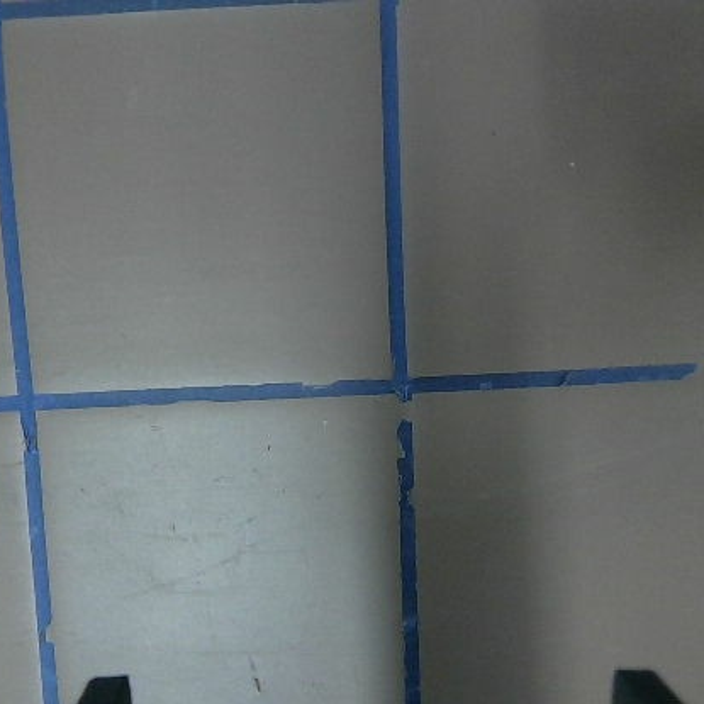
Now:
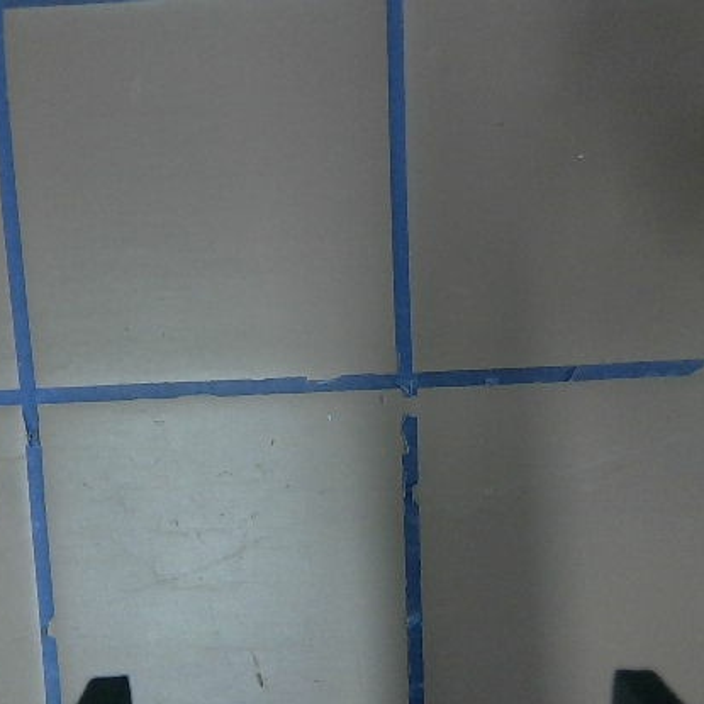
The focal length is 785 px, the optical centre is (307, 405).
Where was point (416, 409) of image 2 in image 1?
[411, 414]
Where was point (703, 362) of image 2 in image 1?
[693, 366]
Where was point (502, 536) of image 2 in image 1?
[497, 540]
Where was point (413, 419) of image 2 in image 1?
[408, 424]
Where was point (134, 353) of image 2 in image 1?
[132, 360]
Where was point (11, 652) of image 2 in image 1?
[9, 657]
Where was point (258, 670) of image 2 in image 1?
[256, 674]
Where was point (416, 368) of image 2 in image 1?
[411, 374]
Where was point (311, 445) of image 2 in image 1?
[307, 450]
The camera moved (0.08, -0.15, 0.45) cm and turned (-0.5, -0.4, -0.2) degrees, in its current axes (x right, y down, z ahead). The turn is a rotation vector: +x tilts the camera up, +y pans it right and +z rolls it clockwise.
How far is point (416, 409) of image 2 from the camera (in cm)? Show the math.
Same point in image 1: (411, 414)
Lens distortion: small
Without the rotation = (411, 414) rotated by (0.5, 0.4, 0.2) degrees = (417, 408)
Disparity in x = 417 − 416 = 1 px, too small to triangulate
Depth ≈ 49.5 cm
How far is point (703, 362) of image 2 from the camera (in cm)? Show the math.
Same point in image 1: (693, 366)
Lens distortion: small
Without the rotation = (693, 366) rotated by (0.5, 0.4, 0.2) degrees = (700, 360)
Disparity in x = 700 − 703 = -3 px, too small to triangulate
Depth ≈ 48.8 cm
